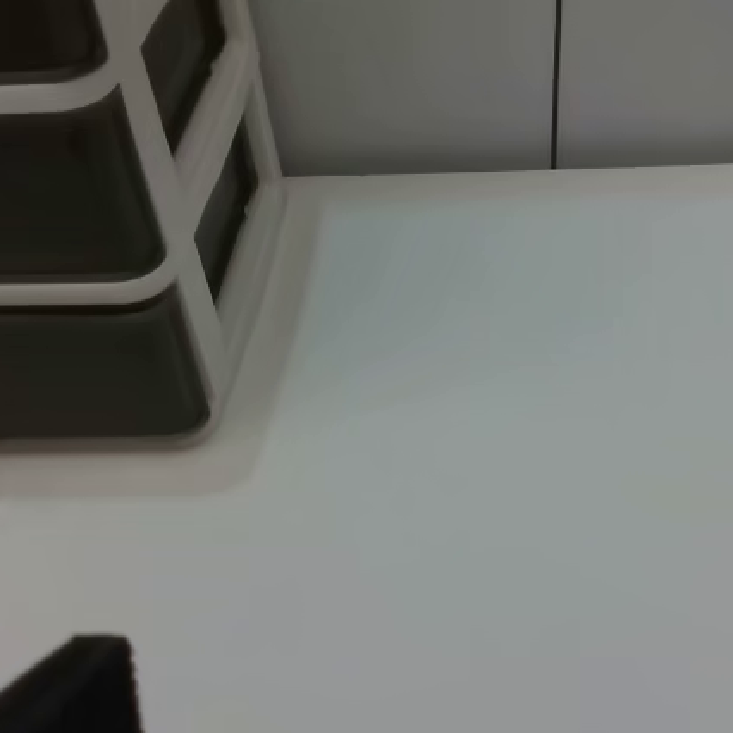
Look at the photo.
Depth-wise, along the approach, the bottom drawer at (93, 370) lies in front of the fingers by 36 centimeters.
The left/right gap between the gripper fingers and the bottom drawer measures 18 centimeters left.
